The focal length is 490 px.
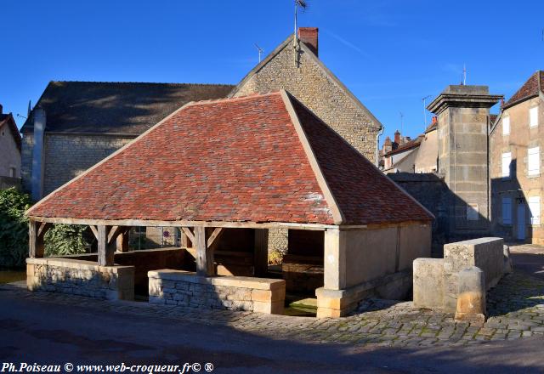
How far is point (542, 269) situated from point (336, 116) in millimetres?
8973

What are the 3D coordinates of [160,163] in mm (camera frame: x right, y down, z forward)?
(-2573, -538, 11391)

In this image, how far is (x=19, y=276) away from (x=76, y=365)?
37.7 ft

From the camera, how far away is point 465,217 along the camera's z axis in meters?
13.5

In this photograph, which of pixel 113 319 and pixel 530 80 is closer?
pixel 113 319

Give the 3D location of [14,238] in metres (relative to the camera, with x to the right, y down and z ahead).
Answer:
(-8.88, 1.78, 17.09)

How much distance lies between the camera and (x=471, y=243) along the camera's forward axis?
28.8 feet

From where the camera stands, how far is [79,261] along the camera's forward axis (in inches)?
436

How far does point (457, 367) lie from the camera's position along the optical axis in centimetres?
521

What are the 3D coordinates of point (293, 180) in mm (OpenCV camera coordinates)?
(399, -117, 9117)

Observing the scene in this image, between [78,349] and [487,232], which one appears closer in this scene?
[78,349]

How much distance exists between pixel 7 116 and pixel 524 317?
26.6m

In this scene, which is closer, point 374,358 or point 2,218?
point 374,358

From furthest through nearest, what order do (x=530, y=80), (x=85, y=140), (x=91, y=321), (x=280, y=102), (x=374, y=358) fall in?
(x=530, y=80) → (x=85, y=140) → (x=280, y=102) → (x=91, y=321) → (x=374, y=358)

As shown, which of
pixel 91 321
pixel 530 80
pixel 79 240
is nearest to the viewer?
pixel 91 321

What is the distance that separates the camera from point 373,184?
1089 cm

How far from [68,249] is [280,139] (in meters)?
9.58

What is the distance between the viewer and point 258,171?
9719mm

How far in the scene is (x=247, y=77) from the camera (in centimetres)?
1888

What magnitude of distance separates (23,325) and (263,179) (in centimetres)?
468

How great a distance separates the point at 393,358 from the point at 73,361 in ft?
12.0

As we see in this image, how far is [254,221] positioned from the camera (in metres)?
8.41

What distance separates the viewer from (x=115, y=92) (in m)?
23.0
